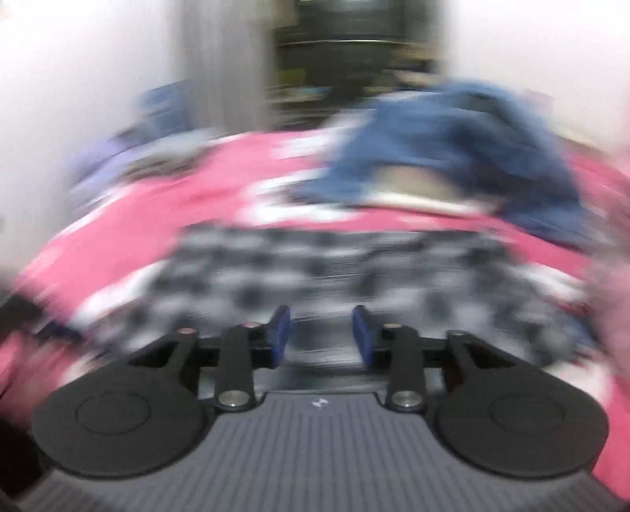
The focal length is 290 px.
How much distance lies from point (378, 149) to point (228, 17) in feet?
5.452

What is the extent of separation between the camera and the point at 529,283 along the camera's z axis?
0.235m

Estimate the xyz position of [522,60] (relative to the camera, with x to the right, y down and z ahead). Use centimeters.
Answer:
(107.4, -99.0, 103.6)

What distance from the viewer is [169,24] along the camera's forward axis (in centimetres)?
140.8

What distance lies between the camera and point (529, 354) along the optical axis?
195 millimetres

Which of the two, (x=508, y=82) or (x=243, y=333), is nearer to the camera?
(x=243, y=333)

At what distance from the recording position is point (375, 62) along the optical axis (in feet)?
9.716

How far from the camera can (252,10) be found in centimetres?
132.7

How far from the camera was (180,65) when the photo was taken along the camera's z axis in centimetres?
152.1

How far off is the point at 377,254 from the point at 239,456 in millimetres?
279

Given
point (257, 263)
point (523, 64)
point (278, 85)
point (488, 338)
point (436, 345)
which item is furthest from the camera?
point (278, 85)

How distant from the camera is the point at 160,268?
32.3 cm

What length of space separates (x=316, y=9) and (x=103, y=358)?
387.7 cm

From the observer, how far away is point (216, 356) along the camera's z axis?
0.083 metres

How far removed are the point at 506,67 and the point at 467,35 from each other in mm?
309

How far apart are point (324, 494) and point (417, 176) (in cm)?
47.0

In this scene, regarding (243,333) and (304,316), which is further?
(304,316)

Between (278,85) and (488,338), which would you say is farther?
(278,85)

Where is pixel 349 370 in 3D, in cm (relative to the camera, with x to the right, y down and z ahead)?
(2.1, 9.0, 20.3)

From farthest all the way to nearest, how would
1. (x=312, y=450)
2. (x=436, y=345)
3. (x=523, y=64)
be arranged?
(x=523, y=64) > (x=436, y=345) > (x=312, y=450)

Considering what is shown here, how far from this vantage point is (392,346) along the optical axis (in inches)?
3.25

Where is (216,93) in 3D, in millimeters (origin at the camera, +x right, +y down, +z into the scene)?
(-670, -1001, 1631)

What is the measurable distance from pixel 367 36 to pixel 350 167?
341.3 centimetres
